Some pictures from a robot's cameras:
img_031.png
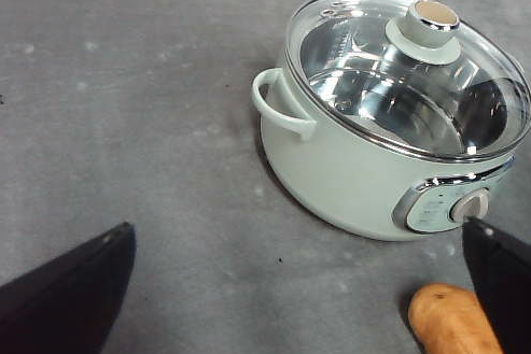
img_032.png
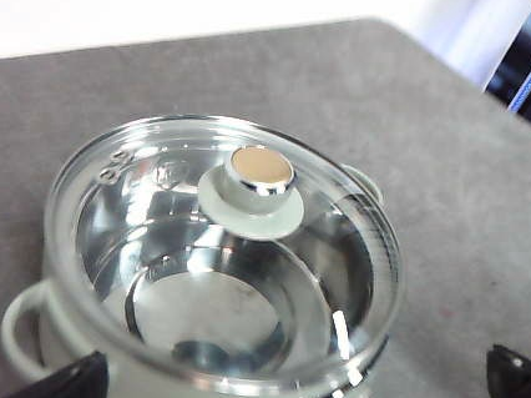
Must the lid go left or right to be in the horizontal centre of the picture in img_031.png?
left

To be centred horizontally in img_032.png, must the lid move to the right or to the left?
right

